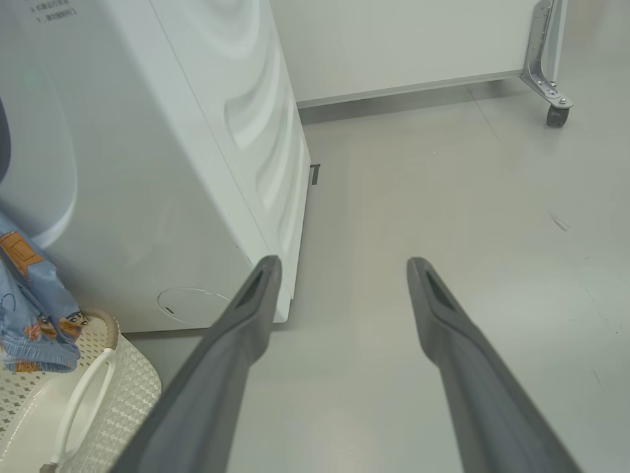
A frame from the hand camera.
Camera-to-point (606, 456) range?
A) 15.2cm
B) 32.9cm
B

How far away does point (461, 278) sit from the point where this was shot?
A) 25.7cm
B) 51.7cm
B

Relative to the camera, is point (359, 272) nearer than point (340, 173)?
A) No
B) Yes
B

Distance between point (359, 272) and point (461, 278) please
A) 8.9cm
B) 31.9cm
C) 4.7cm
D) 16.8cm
D

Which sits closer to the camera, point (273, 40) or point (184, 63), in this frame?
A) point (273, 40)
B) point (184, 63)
B

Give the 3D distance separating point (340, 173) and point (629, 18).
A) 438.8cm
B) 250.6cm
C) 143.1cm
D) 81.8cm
C

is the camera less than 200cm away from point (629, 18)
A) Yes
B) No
A

